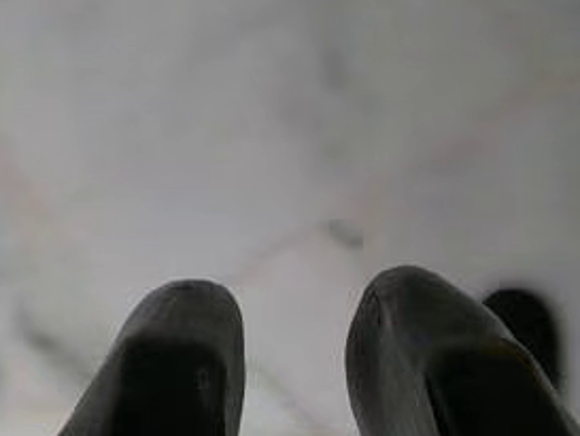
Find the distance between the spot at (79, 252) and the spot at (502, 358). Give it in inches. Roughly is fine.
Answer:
27
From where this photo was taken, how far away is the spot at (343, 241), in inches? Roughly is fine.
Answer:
27
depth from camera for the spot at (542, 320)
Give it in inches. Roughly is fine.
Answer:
26
